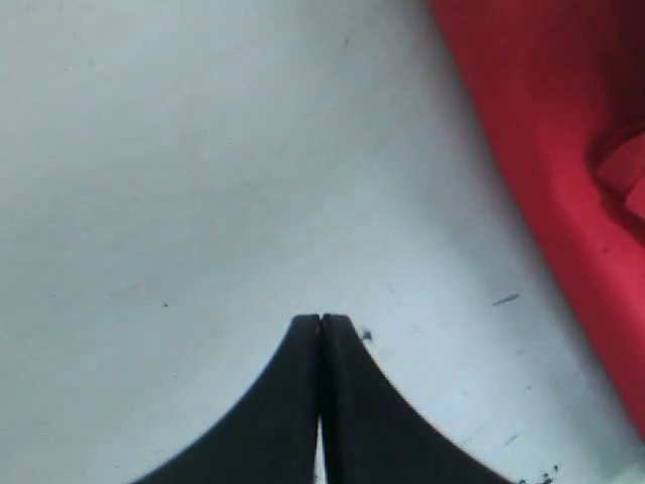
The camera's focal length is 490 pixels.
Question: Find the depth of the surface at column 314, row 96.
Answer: 175 millimetres

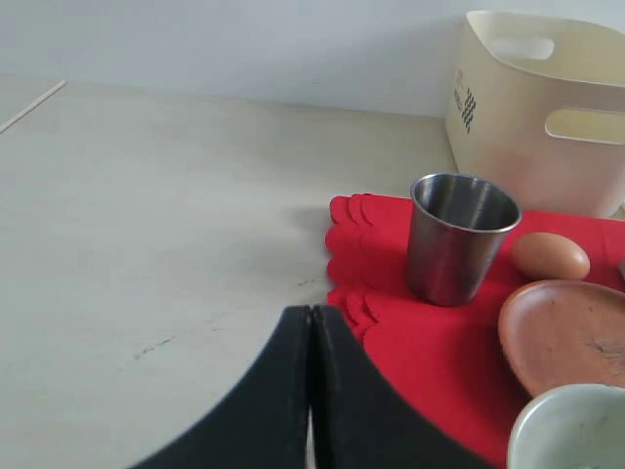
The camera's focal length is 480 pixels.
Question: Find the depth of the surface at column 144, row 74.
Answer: 667 millimetres

